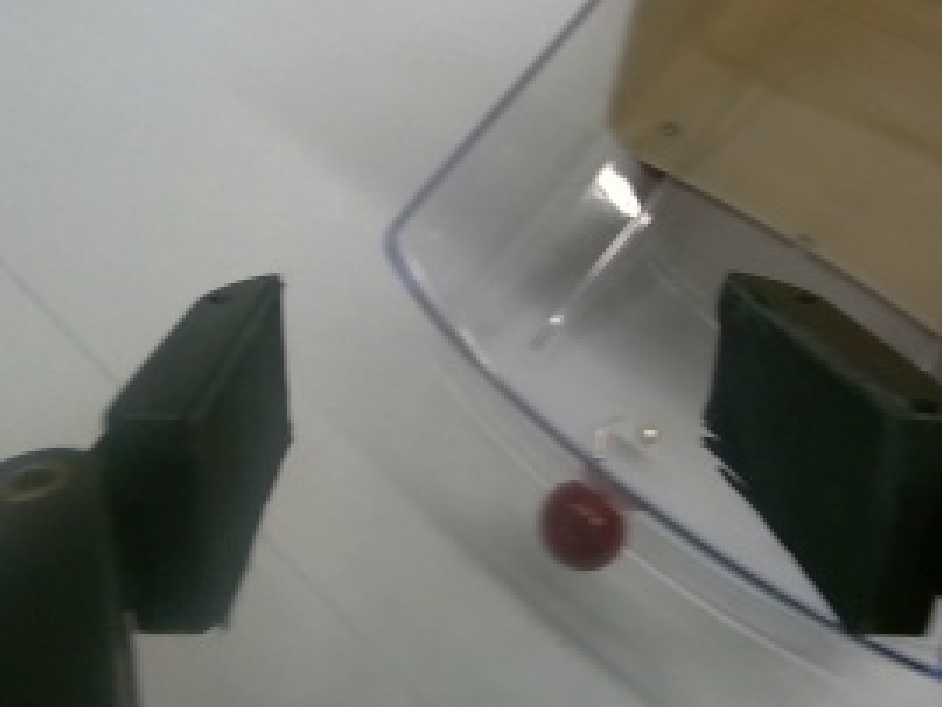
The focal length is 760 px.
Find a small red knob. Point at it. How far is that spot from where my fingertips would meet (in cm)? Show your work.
Where the fingertips would meet: pixel (493, 330), depth ≈ 11.2 cm
Small red knob: pixel (579, 526), depth ≈ 14.4 cm
Forward = object depth - fingertip depth = 14.4 - 11.2 = 3.2 cm
Right of the fingertips ≈ 1.9 cm
Down from the fingertips ≈ 3.9 cm
Distance = √(forward² + right² + down²) = √(3.2² + 1.9² + 3.9²) = 5.4 cm
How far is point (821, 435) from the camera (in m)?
0.079
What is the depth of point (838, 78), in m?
0.220
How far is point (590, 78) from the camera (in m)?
0.206
